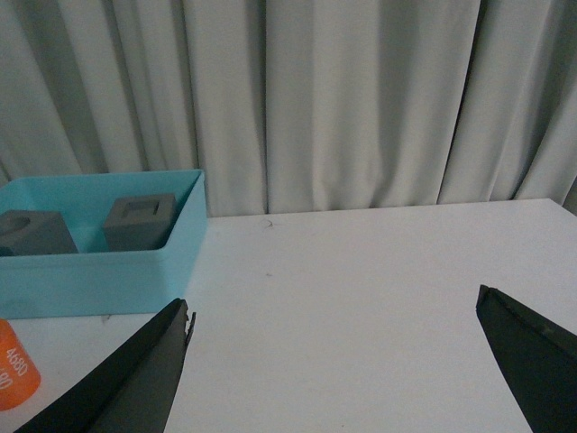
lateral correction for the orange cylinder ... Left by 27.3 centimeters.
forward fingertip travel left to the orange cylinder ... 15.0 centimeters.
Wrist image vertical direction from the tool axis for the orange cylinder ... Down.
